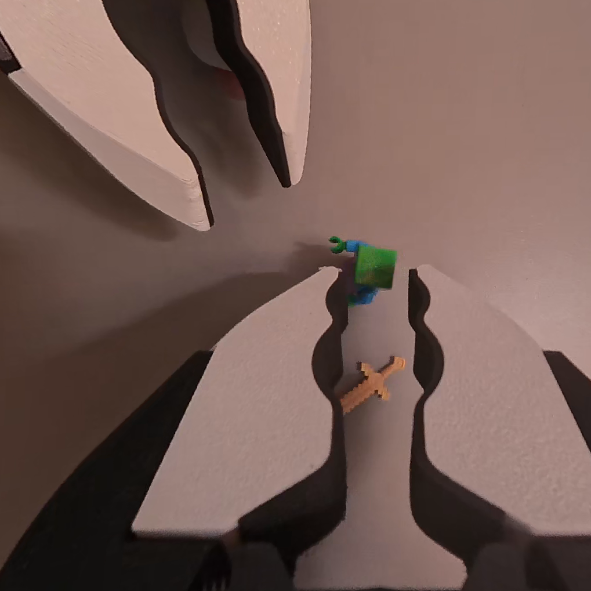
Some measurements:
larger camera distance the surface at (297, 195) or the surface at (252, 334) = surface at (297, 195)
real distance the surface at (540, 236) to the surface at (301, 221) (cm) = 9.8
camera-to-surface at (301, 221) distance (cm) = 18.2
